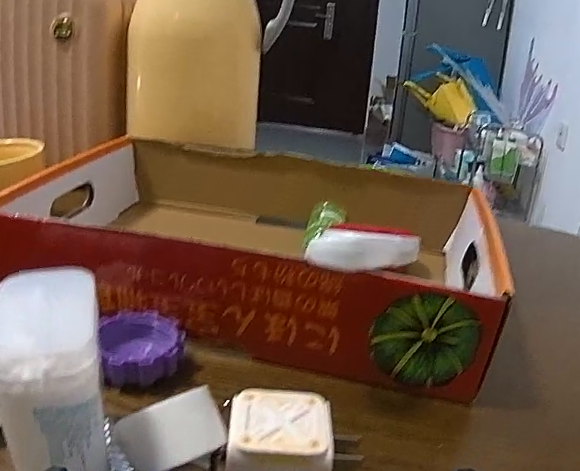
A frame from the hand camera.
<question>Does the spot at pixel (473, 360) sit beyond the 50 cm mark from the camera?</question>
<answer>no</answer>
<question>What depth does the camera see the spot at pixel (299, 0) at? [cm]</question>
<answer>441.7 cm</answer>
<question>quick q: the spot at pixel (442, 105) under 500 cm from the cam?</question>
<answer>yes</answer>
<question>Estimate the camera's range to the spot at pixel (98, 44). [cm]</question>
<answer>52.6 cm</answer>
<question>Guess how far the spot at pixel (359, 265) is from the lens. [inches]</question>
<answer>10.1 in</answer>
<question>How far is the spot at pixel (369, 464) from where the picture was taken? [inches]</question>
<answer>9.7 in</answer>
